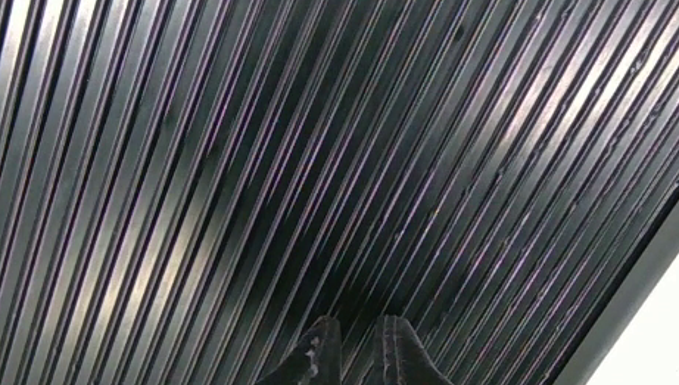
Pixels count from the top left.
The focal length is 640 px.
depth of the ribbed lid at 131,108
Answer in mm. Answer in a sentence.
Relative to the camera, the ribbed lid at 131,108 sits at a depth of 145 millimeters.

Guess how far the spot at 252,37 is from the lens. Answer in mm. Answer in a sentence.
Seen from the camera, the spot at 252,37 lies at a depth of 141 millimeters.

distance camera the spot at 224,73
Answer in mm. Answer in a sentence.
The estimated depth of the spot at 224,73 from the camera is 143 millimeters.

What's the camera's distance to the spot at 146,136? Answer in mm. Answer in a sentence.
The distance between the lens and the spot at 146,136 is 147 millimeters.

